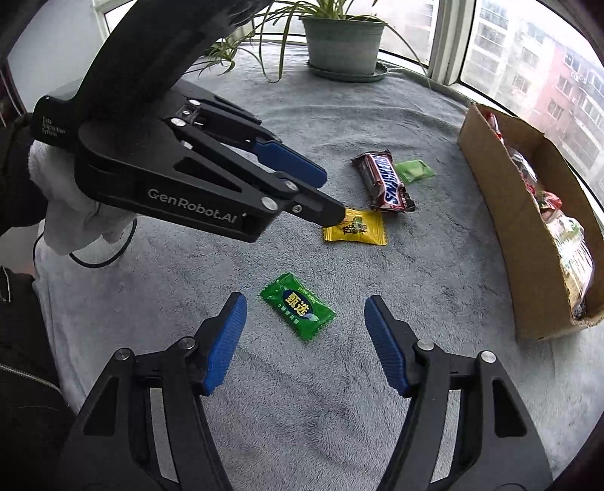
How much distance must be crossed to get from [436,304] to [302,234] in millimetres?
110

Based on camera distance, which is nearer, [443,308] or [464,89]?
[443,308]

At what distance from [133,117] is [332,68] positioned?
1.169 feet

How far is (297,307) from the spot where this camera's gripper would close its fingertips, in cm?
1.2

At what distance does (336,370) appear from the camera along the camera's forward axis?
122 millimetres

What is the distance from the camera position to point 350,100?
28.0cm

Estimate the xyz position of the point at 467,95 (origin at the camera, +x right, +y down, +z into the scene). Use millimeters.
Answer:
(311, -272, 296)

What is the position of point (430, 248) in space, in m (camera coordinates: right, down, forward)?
(0.098, 0.007, 0.160)

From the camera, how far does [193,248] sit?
169 mm

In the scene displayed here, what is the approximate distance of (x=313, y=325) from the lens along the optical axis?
132 millimetres

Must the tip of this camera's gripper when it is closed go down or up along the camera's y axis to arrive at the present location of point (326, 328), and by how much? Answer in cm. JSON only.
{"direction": "down", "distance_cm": 1.9}

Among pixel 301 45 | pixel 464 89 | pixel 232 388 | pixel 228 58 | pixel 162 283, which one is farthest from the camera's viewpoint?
pixel 301 45

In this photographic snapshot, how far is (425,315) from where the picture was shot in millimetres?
134

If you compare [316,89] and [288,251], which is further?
[316,89]

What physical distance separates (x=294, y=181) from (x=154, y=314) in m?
0.139

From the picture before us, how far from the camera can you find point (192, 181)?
0.221 feet

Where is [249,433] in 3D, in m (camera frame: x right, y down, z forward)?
(-0.033, 0.118, 0.101)

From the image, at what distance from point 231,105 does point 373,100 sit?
0.761ft

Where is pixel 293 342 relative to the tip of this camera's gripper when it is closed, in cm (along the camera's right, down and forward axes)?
(-0.7, 2.6, 0.3)

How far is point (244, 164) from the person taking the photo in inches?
3.67

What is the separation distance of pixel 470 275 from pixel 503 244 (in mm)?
54

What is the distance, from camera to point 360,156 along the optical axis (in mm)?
196

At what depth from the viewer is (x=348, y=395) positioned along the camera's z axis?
113 millimetres

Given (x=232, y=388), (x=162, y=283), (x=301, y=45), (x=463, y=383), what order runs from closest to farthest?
(x=463, y=383), (x=232, y=388), (x=162, y=283), (x=301, y=45)

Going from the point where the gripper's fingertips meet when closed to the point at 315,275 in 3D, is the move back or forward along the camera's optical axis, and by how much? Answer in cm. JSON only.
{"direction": "forward", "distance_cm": 2.5}

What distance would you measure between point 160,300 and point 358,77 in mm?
396
